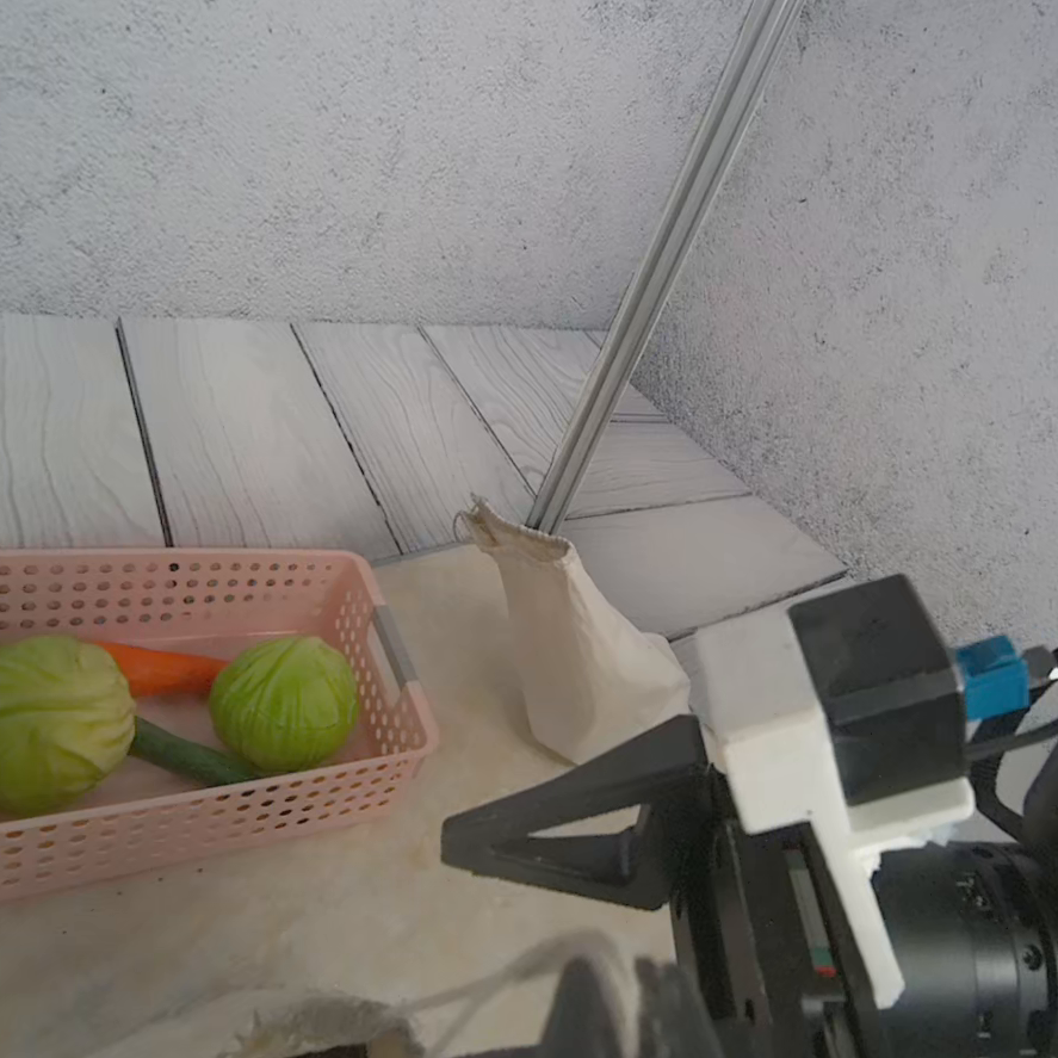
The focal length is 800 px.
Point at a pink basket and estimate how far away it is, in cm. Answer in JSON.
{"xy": [204, 601], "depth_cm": 62.1}
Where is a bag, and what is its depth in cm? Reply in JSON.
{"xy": [601, 676], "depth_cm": 56.5}
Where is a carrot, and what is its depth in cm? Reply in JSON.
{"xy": [164, 672], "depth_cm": 58.0}
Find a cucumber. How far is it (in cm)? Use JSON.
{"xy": [156, 746], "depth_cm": 53.2}
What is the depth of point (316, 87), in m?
0.535
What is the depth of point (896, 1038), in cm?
19.2
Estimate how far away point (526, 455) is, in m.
0.944
